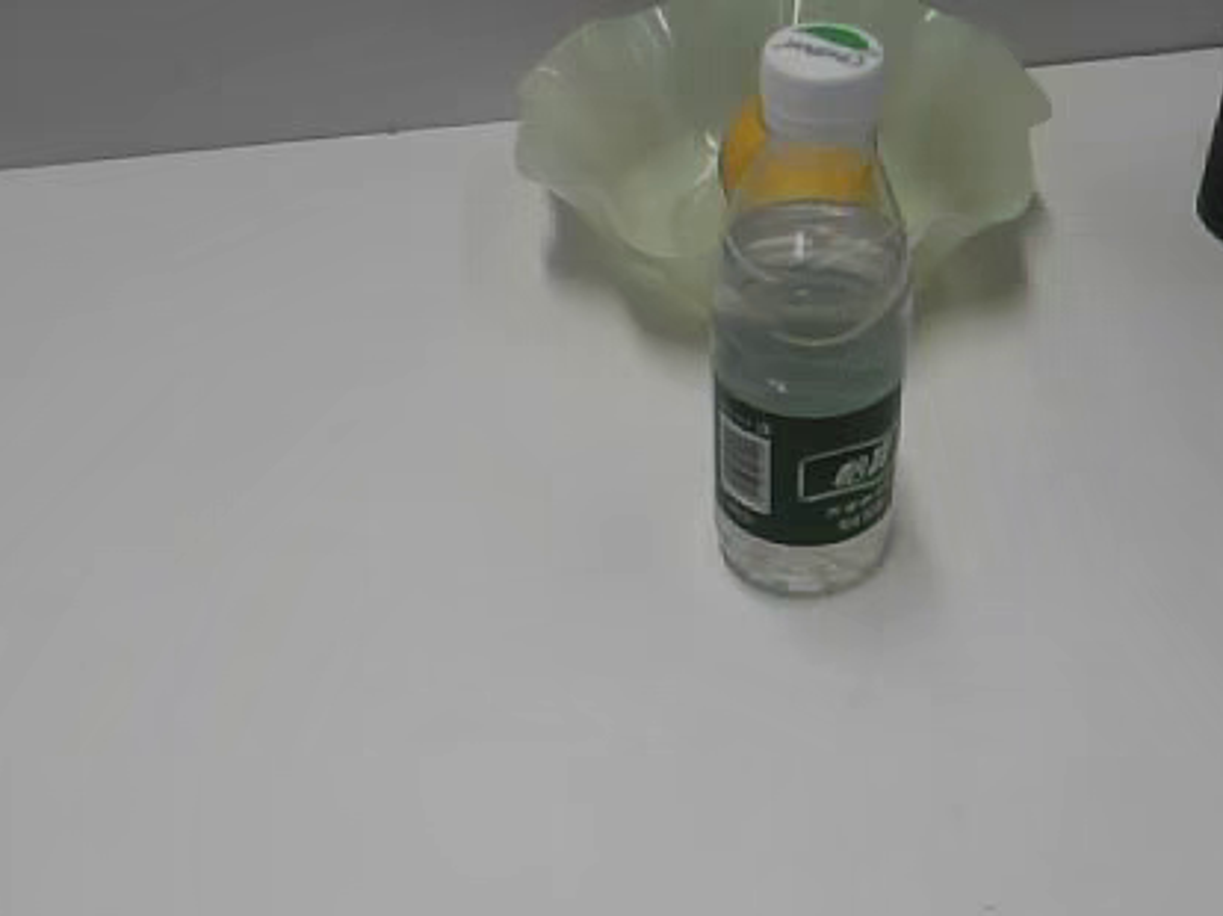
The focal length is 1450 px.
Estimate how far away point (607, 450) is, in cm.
52.3
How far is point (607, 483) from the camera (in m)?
0.511
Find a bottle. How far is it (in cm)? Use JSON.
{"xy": [810, 282], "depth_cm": 39.1}
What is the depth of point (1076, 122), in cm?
67.2
